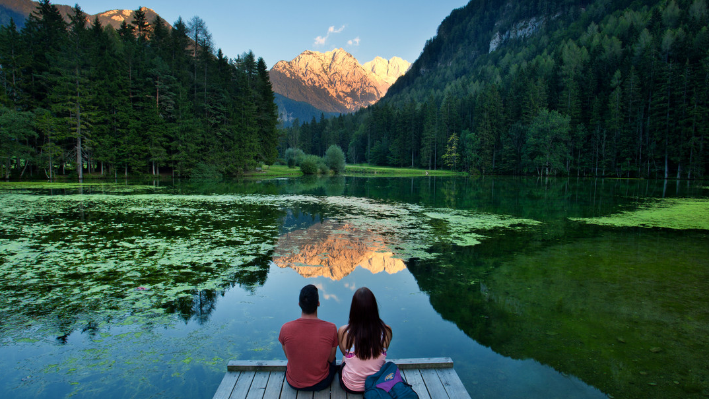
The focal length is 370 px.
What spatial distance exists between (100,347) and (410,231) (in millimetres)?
11160

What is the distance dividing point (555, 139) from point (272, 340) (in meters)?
75.6

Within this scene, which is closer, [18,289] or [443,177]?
[18,289]

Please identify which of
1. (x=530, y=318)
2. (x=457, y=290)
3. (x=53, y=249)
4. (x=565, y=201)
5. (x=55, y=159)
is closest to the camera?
(x=530, y=318)

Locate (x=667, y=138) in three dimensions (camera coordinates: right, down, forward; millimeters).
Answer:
(49108, -9469, 59846)

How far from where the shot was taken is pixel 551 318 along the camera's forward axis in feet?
22.4

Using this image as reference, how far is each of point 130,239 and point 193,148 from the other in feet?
129

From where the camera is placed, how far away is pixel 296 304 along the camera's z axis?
7.39 metres

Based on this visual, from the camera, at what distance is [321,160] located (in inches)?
2654

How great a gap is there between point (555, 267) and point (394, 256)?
4.34 metres

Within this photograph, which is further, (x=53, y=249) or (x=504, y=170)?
(x=504, y=170)

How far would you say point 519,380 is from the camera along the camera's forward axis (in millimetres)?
4946

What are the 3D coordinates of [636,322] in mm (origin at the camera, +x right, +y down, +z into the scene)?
(5024, 2205, 6710)

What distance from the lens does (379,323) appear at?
3.83 metres

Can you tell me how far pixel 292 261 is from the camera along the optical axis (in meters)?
10.5

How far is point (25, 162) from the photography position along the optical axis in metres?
40.9

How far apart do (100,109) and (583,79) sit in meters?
84.3

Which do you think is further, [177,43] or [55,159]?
[177,43]

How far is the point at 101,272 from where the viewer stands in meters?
8.66

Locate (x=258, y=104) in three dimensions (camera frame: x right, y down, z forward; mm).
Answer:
(-15245, -14952, 57537)

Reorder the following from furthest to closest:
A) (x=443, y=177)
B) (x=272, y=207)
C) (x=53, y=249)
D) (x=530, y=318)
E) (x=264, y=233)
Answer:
(x=443, y=177)
(x=272, y=207)
(x=264, y=233)
(x=53, y=249)
(x=530, y=318)

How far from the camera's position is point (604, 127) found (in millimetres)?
68813

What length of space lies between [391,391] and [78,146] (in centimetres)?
5028
